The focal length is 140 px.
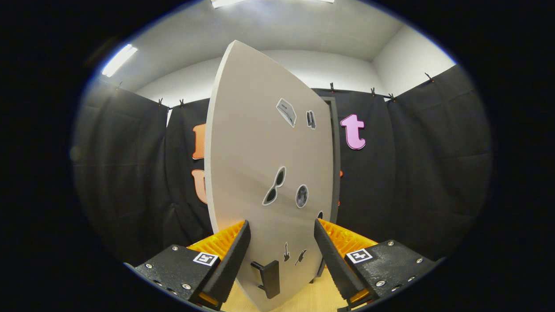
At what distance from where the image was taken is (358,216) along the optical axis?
2.491 feet

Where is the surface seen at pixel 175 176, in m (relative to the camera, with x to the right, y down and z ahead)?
(-0.768, 0.169, 0.891)

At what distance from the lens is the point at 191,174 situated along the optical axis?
2.912 feet

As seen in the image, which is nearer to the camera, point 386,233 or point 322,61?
point 386,233

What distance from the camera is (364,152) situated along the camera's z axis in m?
0.799

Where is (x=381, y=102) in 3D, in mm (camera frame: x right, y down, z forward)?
(761, -465, 804)

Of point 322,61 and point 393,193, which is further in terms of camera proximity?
point 322,61

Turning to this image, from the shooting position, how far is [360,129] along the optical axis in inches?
32.20

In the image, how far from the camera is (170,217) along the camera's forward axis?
31.37 inches

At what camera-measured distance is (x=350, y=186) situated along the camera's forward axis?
31.21 inches

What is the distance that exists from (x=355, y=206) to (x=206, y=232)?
3.533 feet

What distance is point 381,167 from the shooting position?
0.770m

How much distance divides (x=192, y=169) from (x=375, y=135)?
127.8 cm

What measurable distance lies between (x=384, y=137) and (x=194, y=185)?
1369 mm

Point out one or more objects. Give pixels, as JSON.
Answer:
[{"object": "cabinet door", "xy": [261, 174]}]

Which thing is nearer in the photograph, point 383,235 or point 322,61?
point 383,235

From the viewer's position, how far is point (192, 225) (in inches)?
33.39

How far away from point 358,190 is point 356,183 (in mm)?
56
